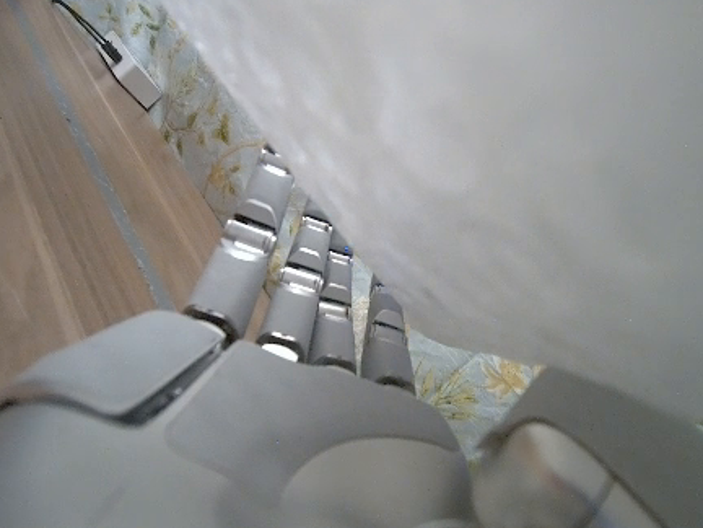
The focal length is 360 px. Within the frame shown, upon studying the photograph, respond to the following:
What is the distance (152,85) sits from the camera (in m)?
0.756

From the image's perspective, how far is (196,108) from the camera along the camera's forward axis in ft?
2.298

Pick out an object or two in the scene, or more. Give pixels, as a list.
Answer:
- white roll (572, 173)

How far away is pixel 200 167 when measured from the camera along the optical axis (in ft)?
2.195

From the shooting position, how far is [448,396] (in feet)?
1.407

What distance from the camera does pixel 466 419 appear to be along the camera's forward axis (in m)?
0.420

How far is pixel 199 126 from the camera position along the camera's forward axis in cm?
68.9
